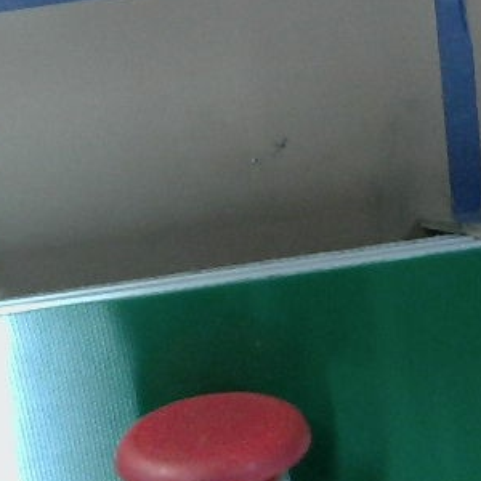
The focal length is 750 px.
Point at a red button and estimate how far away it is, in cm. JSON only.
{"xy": [209, 446], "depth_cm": 14.4}
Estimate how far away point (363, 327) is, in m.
0.17
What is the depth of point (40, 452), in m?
0.17
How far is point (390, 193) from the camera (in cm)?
23.1
